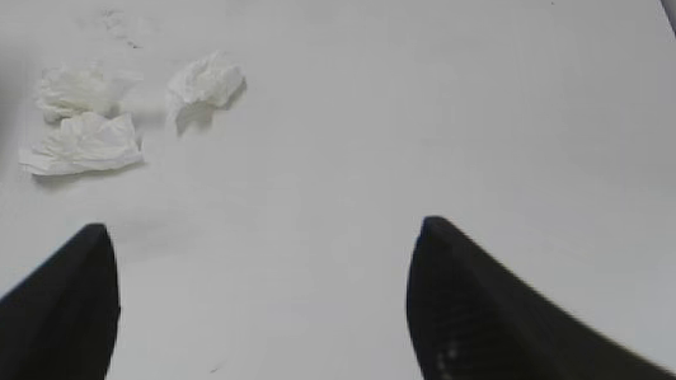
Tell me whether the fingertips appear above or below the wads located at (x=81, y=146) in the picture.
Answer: below
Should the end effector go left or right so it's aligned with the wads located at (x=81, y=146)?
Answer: left
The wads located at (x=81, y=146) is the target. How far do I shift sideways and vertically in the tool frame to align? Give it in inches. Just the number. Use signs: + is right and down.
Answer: (-4, 3)
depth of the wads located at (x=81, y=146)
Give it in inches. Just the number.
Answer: 15
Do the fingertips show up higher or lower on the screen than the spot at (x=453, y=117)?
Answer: lower
